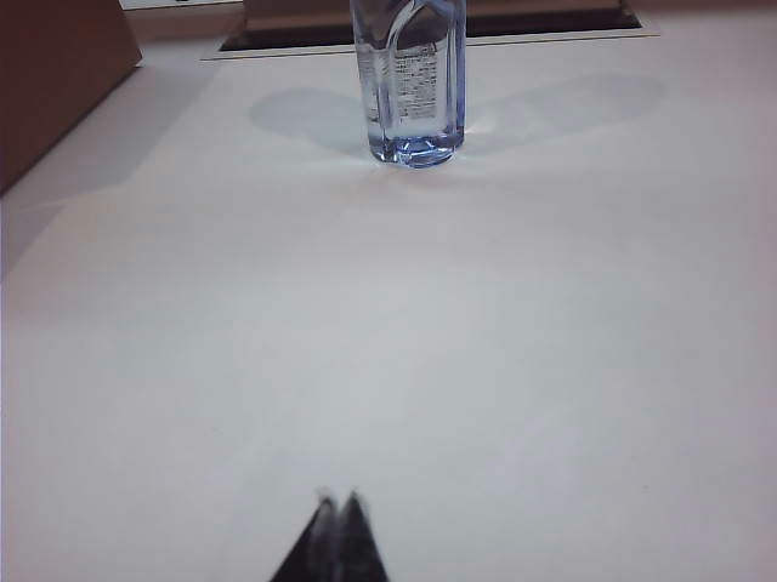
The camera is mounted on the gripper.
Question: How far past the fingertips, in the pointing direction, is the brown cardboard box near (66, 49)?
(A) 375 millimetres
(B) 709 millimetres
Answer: A

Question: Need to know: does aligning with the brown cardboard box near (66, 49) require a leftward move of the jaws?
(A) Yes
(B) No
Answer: A

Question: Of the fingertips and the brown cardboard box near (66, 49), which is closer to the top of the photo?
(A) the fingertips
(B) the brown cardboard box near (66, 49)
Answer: B

